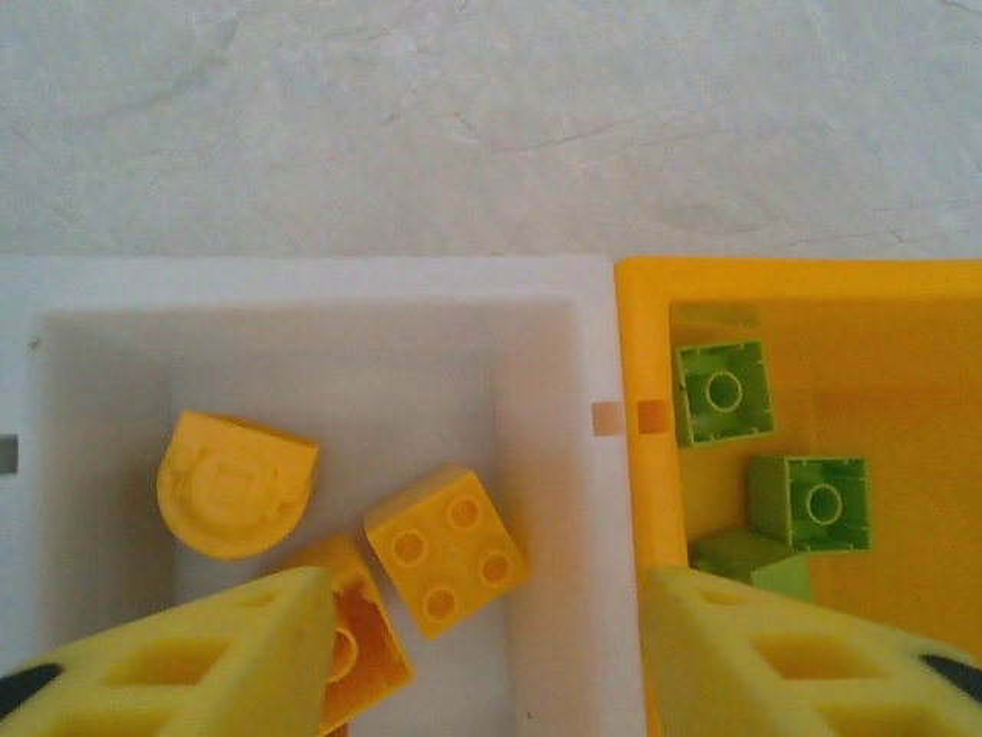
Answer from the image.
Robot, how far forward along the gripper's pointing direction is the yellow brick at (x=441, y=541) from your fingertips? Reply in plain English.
Something like 4.9 cm.
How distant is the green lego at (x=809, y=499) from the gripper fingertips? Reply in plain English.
Estimated at 14.4 cm.
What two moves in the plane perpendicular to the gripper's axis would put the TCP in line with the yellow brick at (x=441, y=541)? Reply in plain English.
The gripper should go 1.1 cm left and 3.3 cm down.
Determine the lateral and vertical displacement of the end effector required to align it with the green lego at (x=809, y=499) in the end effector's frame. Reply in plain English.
To center the green lego at (x=809, y=499) on the tool axis, the gripper moves 10.4 cm right and 4.9 cm down.
